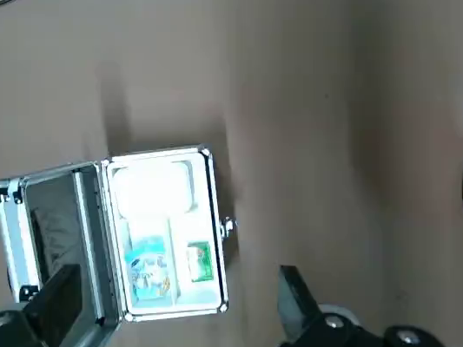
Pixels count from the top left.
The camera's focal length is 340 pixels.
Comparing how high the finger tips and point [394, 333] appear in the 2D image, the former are higher.
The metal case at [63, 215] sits 13.0 inches from the gripper's fingertips.
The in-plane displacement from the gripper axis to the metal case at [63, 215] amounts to 6.8 inches to the left and 2.2 inches down.
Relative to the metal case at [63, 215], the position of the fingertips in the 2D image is lower.
